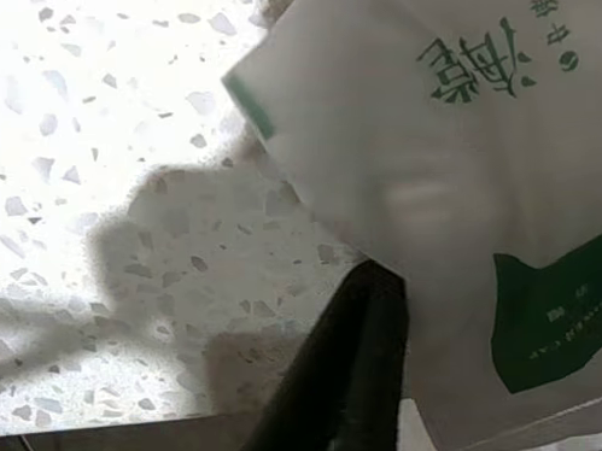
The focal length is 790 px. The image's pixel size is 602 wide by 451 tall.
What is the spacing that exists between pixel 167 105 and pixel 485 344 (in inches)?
2.40

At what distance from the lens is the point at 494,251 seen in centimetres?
12.4

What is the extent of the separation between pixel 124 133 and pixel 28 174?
1.7 cm

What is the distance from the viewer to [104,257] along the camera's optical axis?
0.449 feet

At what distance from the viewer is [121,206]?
13.1 cm

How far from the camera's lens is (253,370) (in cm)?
14.4

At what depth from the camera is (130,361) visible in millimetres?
147

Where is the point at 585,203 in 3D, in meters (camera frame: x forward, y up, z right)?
(0.118, 0.004, 0.044)

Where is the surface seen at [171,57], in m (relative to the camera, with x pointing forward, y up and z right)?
(0.118, 0.023, -0.016)

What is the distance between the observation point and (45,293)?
14.2 cm

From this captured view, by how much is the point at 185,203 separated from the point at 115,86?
19 mm

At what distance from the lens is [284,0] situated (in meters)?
0.111

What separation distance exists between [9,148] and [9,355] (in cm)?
4.1

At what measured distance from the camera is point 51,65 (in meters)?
0.122

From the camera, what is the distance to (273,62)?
4.38 inches

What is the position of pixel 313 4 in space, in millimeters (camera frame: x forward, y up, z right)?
(107, 28, 2)
